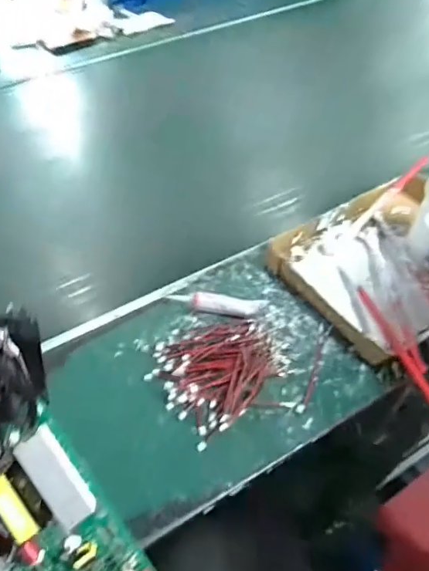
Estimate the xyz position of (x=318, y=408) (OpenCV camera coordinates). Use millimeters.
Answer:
(121, 151, 520)

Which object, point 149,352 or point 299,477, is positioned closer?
point 149,352

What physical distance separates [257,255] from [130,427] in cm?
32.6

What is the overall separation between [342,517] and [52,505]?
99.5 cm

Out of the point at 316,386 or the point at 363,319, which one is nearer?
the point at 316,386

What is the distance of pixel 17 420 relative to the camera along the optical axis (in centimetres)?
33.2

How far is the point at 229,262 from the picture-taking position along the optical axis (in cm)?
67.5

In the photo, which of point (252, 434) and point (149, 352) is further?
point (149, 352)

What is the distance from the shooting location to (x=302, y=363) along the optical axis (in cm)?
55.5

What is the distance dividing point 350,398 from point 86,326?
351mm

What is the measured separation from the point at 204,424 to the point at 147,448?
0.07 metres

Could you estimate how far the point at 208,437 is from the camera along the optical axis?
483 millimetres

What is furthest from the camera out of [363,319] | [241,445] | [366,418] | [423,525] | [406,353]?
[366,418]

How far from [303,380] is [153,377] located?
184 millimetres

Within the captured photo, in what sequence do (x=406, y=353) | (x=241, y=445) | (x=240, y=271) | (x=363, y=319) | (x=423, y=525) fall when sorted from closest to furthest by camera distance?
(x=241, y=445)
(x=406, y=353)
(x=363, y=319)
(x=240, y=271)
(x=423, y=525)

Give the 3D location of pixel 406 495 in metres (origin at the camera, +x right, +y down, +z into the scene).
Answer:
(0.414, 0.469, 0.961)

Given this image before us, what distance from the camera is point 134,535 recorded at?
0.42 metres

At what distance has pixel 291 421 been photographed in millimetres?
507

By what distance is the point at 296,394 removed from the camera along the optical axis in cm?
52.7

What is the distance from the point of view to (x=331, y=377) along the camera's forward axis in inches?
21.53

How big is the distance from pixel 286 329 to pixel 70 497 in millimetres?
366

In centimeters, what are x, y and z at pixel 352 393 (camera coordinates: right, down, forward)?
(16.3, 13.5, 53.5)

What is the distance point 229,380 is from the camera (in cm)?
51.5
